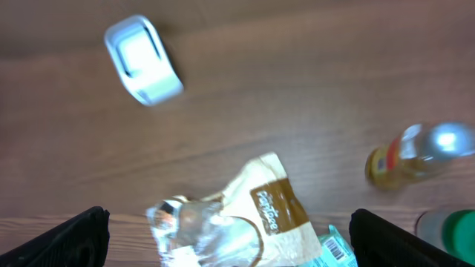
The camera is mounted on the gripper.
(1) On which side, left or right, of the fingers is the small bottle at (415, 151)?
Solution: right
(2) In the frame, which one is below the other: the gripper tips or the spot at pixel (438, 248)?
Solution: the spot at pixel (438, 248)
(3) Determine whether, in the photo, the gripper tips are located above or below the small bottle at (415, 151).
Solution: below
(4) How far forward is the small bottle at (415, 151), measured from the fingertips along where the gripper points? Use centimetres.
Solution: about 13.2 centimetres
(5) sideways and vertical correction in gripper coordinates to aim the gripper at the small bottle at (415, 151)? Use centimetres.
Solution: 17.5 centimetres right; 4.2 centimetres down
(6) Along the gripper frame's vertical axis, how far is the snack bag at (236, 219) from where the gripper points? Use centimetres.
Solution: 17.9 centimetres down
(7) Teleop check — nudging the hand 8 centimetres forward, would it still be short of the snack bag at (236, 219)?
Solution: yes
